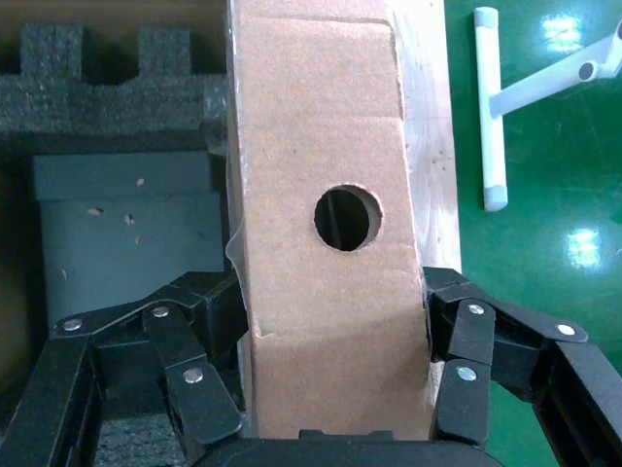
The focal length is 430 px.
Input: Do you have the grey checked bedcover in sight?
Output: no
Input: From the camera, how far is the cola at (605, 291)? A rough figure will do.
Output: The camera can't see the cola from here.
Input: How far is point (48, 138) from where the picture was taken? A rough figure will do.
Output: approximately 327 mm
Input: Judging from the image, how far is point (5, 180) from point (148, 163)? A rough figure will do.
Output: approximately 134 mm
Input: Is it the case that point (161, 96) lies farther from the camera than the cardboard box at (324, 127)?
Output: yes
